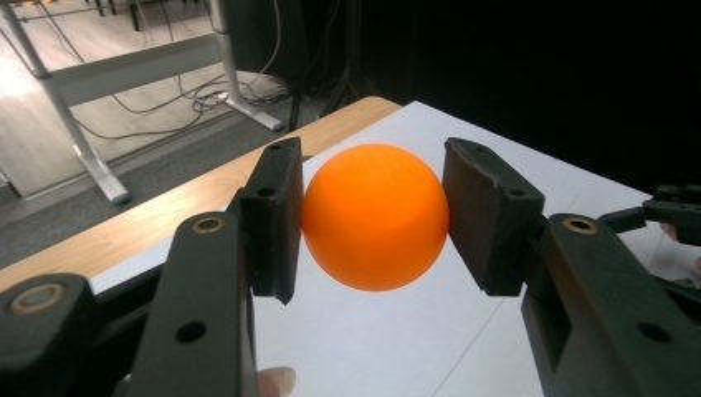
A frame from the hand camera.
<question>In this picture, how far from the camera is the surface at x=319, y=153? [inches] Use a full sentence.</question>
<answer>In this image, the depth of the surface at x=319, y=153 is roughly 21.9 inches.</answer>
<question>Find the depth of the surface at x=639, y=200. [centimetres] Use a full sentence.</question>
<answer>Seen from the camera, the surface at x=639, y=200 lies at a depth of 45.0 centimetres.</answer>
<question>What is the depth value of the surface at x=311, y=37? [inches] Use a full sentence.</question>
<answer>The distance from the camera to the surface at x=311, y=37 is 70.9 inches.</answer>
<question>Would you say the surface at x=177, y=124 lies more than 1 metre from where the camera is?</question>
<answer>yes</answer>
